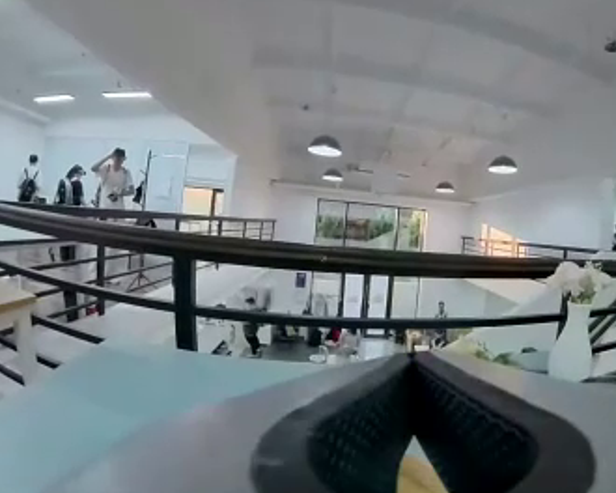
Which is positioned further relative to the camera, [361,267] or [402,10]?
[402,10]

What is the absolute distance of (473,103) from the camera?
430.2cm

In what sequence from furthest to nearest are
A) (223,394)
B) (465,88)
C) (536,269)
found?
(465,88) → (536,269) → (223,394)

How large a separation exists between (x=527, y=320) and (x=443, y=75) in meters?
4.645

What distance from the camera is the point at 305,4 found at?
3035 millimetres

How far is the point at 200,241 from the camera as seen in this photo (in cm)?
94.0

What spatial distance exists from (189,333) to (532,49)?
192.35 inches

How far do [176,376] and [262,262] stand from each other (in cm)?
40.9

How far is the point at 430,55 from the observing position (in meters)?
3.466

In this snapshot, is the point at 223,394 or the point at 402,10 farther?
the point at 402,10

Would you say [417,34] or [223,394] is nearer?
[223,394]

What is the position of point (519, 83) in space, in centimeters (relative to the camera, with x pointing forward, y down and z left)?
(335.2, -280.6, -340.7)

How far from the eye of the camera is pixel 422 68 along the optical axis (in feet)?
12.528

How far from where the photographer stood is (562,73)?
2.709m

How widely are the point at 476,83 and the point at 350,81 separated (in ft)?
7.553

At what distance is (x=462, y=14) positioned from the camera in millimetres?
2500

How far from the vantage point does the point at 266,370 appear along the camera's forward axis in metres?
0.668

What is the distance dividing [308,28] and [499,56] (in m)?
2.923

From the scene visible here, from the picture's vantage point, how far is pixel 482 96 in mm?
4016

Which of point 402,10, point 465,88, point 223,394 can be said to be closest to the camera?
point 223,394

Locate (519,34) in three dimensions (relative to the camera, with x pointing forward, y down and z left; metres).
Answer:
(2.432, -2.916, -2.651)

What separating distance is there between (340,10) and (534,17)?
8.452 feet

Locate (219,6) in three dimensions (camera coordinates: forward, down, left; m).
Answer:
(3.064, -2.998, 1.381)
